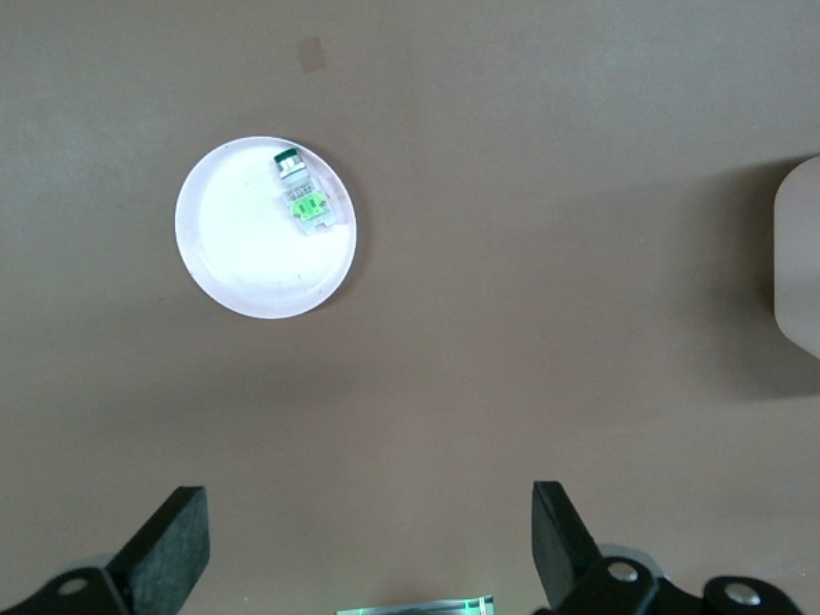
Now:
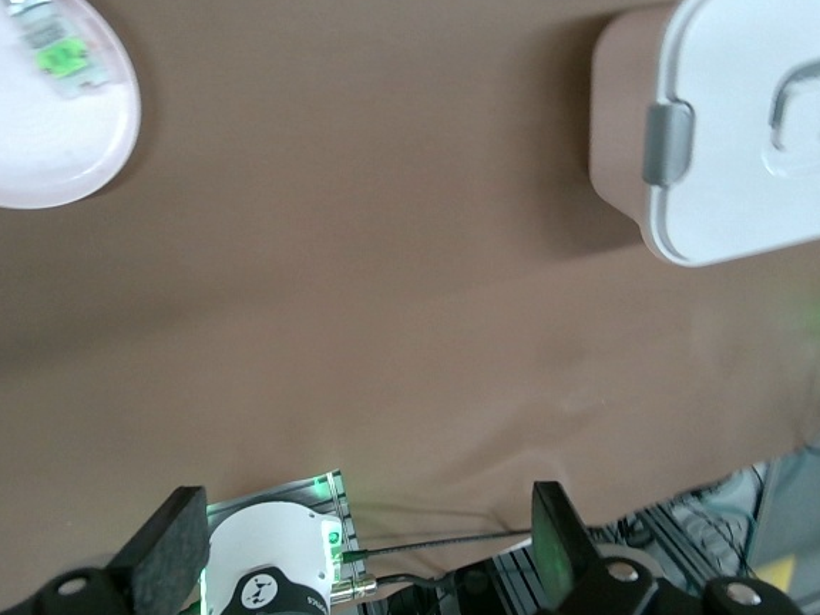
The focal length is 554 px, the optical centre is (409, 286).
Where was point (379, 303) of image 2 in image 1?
[545, 428]
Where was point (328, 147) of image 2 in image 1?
[506, 279]
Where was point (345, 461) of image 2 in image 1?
[498, 588]
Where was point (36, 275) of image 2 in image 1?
[259, 371]
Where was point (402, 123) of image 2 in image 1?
[576, 260]
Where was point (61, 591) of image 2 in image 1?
on the gripper
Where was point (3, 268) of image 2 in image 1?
[238, 363]
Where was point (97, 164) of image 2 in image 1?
[318, 286]
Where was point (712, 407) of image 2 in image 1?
out of view
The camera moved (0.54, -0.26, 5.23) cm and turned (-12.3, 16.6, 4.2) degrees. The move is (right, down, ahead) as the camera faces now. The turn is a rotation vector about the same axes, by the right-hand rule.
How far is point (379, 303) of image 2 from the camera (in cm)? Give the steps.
Same point in image 1: (545, 428)
Lens distortion: small
Corrected for the turn = (545, 428) rotated by (12.3, -16.6, -4.2) degrees = (385, 299)
Parallax in x = 385 − 379 = 6 px, too small to triangulate
Estimated depth ≈ 60.5 cm
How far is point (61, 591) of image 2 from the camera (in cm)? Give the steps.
Same point in image 1: it moves with the camera, so can't triangulate
Estimated depth ≈ 10.1 cm
